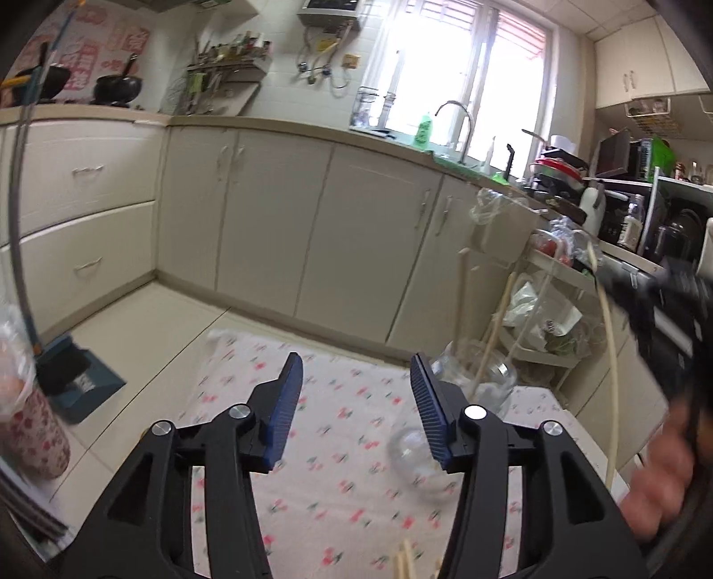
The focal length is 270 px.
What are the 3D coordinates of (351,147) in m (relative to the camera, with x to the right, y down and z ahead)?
(-0.009, -0.471, 0.825)

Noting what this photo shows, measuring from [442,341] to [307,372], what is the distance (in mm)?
838

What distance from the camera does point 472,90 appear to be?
1199mm

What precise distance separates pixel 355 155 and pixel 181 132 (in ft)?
2.477

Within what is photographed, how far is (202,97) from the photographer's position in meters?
1.087

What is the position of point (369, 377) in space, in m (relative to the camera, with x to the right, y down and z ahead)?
(0.018, 0.109, 0.327)

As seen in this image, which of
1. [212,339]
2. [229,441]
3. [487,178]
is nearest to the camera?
[229,441]

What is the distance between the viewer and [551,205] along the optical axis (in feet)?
2.743

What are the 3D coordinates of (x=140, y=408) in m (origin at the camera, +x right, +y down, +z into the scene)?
(-0.599, 0.331, 0.539)

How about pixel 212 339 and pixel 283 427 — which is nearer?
pixel 283 427

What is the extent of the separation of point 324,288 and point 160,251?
32.09 inches

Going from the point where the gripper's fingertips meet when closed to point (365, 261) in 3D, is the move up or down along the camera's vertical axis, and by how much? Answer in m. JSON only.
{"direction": "up", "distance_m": 0.135}

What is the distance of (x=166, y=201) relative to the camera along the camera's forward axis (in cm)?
95.4

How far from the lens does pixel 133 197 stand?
0.800 m

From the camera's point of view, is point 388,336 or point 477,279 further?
point 388,336

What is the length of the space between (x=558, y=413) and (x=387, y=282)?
733 millimetres

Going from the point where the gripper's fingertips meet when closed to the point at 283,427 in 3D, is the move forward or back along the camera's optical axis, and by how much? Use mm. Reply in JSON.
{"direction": "back", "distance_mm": 51}

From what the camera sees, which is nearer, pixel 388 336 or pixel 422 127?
pixel 388 336

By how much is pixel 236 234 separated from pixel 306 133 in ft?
1.509

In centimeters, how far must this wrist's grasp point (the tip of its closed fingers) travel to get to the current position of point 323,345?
98.4

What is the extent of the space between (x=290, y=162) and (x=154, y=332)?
79.9cm

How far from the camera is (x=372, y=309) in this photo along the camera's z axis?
3.372 feet

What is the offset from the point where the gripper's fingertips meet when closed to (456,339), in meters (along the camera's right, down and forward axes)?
(0.079, 0.004, 0.069)

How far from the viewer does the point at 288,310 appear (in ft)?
3.540

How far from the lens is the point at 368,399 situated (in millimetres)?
293

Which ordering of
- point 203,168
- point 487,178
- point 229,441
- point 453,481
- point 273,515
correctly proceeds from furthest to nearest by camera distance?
point 203,168 > point 487,178 > point 453,481 > point 273,515 > point 229,441

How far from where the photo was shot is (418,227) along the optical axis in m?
0.894
